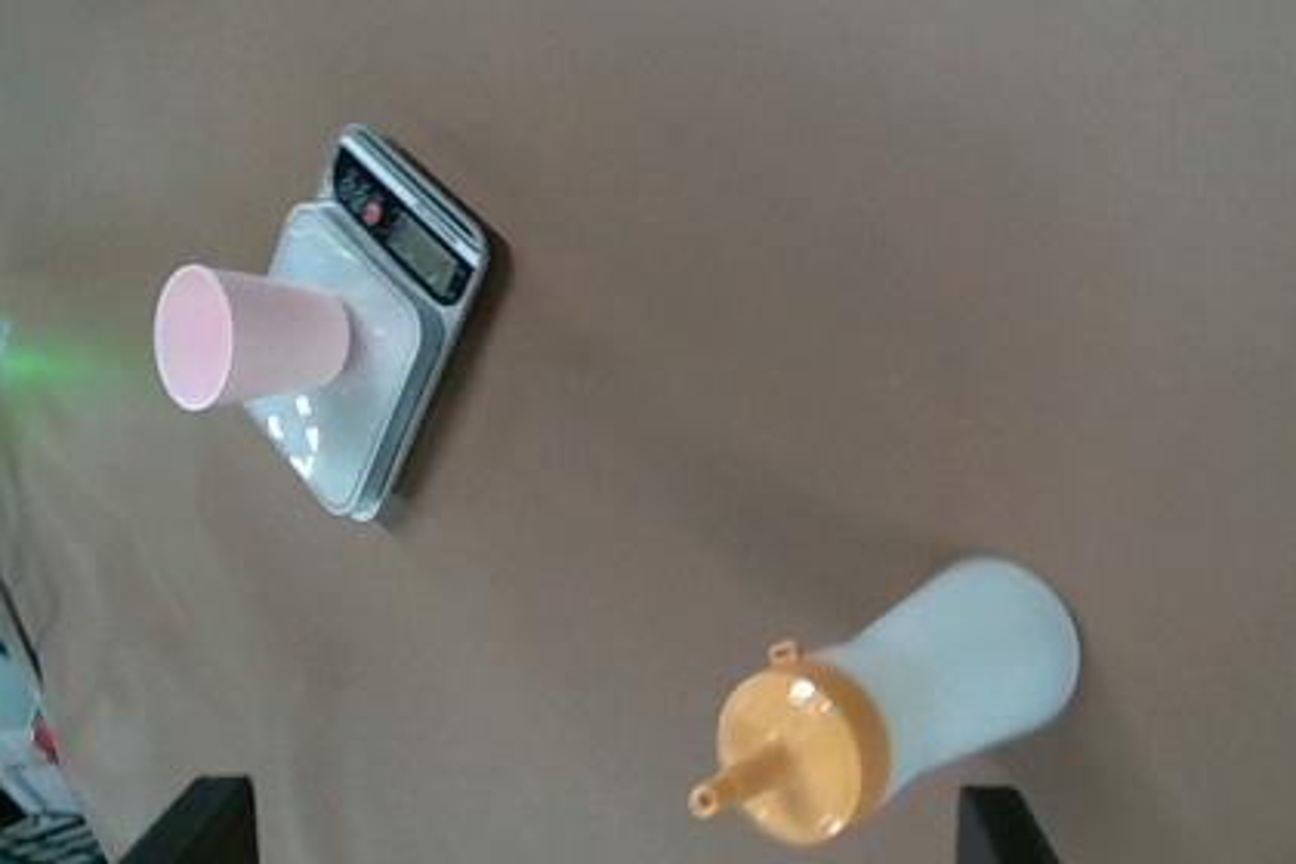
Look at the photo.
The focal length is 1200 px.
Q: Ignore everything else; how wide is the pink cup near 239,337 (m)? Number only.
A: 0.064
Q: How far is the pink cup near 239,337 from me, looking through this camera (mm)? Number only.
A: 613
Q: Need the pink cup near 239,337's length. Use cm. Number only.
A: 10.3
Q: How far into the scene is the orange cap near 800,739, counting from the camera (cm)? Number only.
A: 36.2
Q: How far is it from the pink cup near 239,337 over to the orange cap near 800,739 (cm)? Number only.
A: 38.9
